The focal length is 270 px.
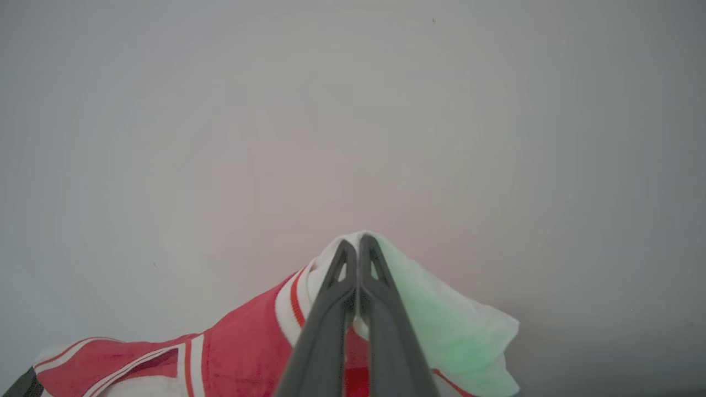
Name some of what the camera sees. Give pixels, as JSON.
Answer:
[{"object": "garment", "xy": [237, 342]}]

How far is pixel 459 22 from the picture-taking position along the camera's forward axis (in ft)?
0.723
